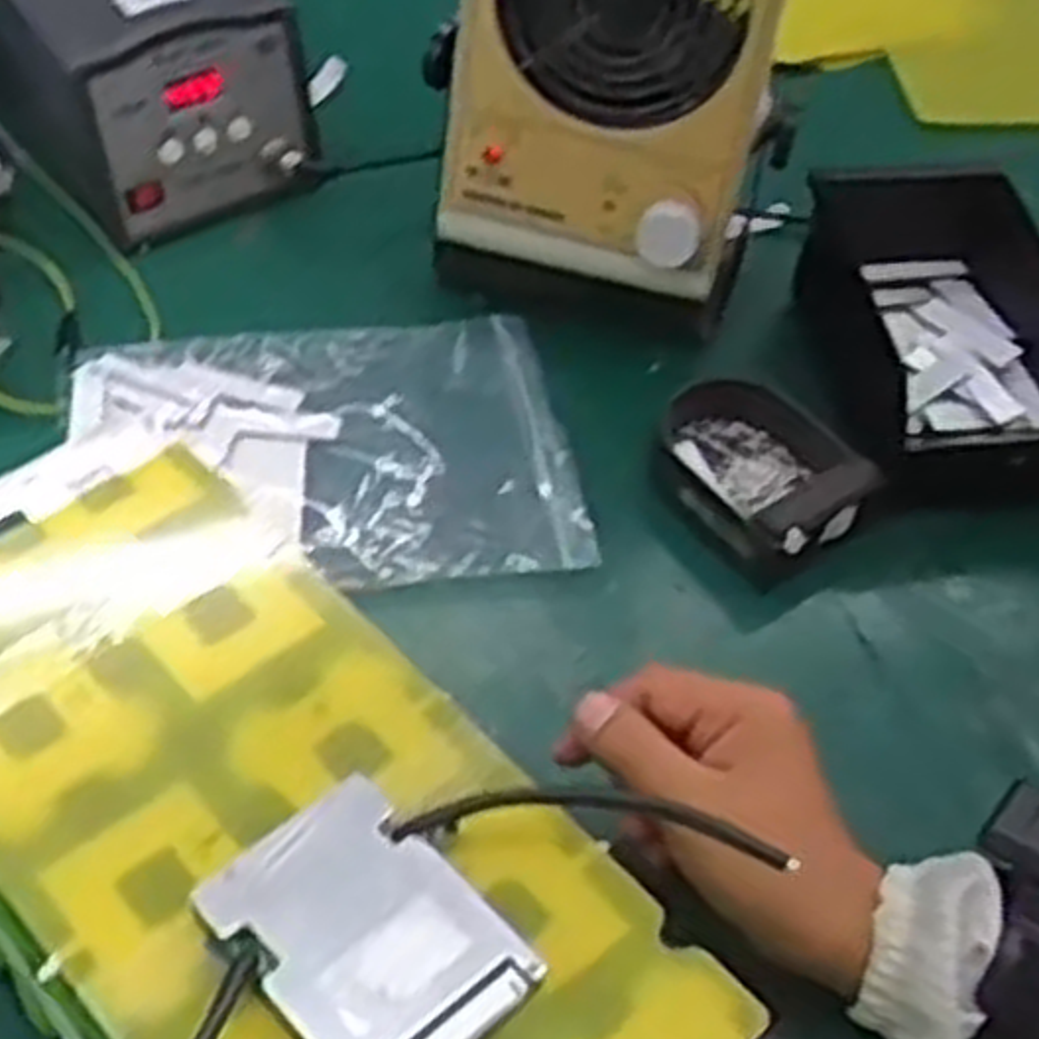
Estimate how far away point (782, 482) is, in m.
0.708
